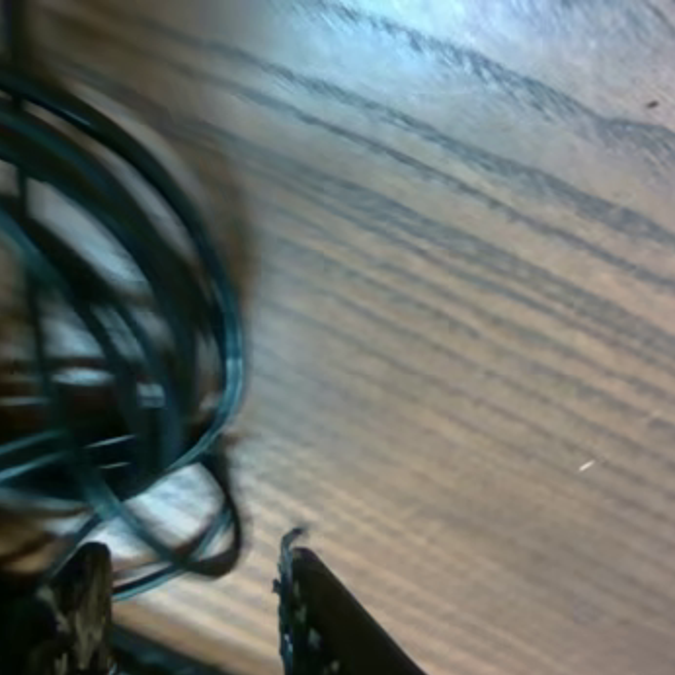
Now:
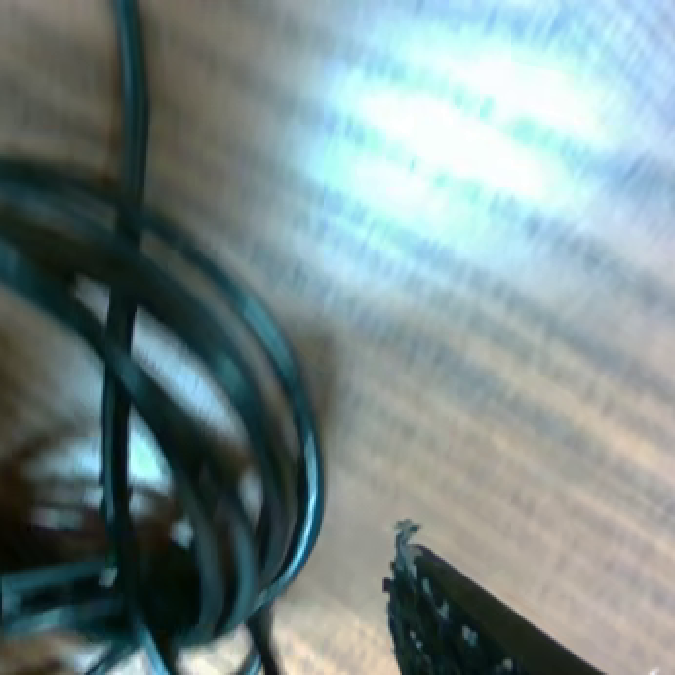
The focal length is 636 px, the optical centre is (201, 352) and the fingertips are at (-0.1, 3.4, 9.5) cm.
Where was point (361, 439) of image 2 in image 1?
[284, 281]
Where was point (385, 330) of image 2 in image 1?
[289, 166]
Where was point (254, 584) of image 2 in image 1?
[182, 424]
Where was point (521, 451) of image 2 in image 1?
[437, 271]
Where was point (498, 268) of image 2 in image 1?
[388, 86]
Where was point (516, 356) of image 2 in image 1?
[417, 175]
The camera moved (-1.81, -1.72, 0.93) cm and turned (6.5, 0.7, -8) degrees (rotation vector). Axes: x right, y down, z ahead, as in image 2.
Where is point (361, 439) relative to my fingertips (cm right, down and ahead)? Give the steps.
Same point in image 1: (284, 281)
Lens distortion: small
Corrected for the turn = (284, 281) rotated by (-6.5, -0.7, 8) degrees = (280, 365)
Parallax in x = 280 − 361 = -81 px
Pixels from centre = 280 − 201 = 79 px
Depth = (focal length × move right − pixels from centre × move ahead) ÷ parallax = (636 × (-1.81) − 79 × 0.93) ÷ (-81) = (-1151.16 − 73.47) ÷ (-81) = -1224.63 ÷ (-81) = 15.1 cm
Right of the camera = (x − centre x) × depth ÷ focal length = (361 − 201) × 15.1 ÷ 636 = 3.8 cm
Down from the camera = (y − centre y) × depth ÷ focal length = (439 − 352) × 15.1 ÷ 636 = 2.1 cm
Offset = (right, down, depth) − fingertips = (3.8, 2.1, 15.1) − (-0.1, 3.4, 9.5) = (3.9, -1.3, 5.6) cm
Between the fingers? no
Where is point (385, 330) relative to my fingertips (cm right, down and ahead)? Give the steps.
Same point in image 1: (289, 166)
Lens distortion: small
Corrected for the turn = (289, 166) rotated by (-6.5, -0.7, 8) degrees = (298, 255)
Parallax in x = 298 − 385 = -87 px
Pixels from centre = 298 − 201 = 97 px
Depth = (focal length × move right − pixels from centre × move ahead) ÷ parallax = (636 × (-1.81) − 97 × 0.93) ÷ (-87) = (-1151.16 − 90.21) ÷ (-87) = -1241.37 ÷ (-87) = 14.3 cm
Right of the camera = (x − centre x) × depth ÷ focal length = (385 − 201) × 14.3 ÷ 636 = 4.1 cm
Down from the camera = (y − centre y) × depth ÷ focal length = (330 − 352) × 14.3 ÷ 636 = -0.5 cm
Offset = (right, down, depth) − fingertips = (4.1, -0.5, 14.3) − (-0.1, 3.4, 9.5) = (4.2, -3.9, 4.8) cm
Between the fingers? no
